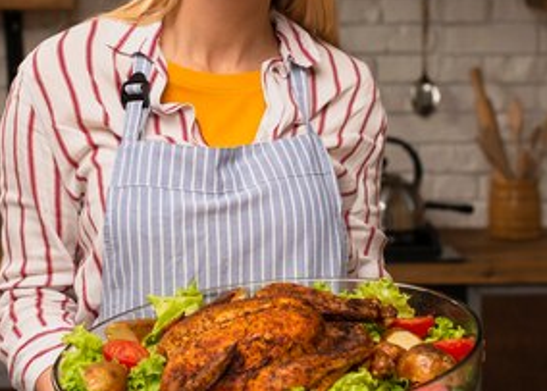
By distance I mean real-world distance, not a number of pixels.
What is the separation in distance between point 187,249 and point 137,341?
0.33 m

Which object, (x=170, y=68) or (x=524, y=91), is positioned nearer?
(x=170, y=68)

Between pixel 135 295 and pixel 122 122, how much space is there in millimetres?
236

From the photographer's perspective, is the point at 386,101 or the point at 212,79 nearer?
the point at 212,79

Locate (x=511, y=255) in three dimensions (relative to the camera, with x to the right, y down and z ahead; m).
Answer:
(0.59, 0.15, 4.15)

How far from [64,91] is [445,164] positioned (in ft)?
8.18

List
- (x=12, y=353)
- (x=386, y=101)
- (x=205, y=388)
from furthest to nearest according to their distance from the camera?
(x=386, y=101), (x=12, y=353), (x=205, y=388)

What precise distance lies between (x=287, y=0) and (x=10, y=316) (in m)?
0.62

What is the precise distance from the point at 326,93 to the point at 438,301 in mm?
417

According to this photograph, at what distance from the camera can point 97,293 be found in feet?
7.50

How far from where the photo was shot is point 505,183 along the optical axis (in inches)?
175

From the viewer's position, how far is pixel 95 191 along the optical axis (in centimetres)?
225

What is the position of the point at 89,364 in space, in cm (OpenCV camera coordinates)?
(-20, 19, 183)

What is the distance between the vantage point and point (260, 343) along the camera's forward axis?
5.90ft

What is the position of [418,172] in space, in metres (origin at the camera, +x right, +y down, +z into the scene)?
(0.38, -0.06, 4.33)

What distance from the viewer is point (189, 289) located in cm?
203

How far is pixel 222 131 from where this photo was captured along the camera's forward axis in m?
2.32

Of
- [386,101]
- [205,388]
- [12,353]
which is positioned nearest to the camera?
[205,388]

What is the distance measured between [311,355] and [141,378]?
189mm

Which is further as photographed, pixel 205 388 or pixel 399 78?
pixel 399 78

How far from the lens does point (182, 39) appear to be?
7.63 ft

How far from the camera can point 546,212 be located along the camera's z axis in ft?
15.3

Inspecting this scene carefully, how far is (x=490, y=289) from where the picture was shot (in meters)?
3.98
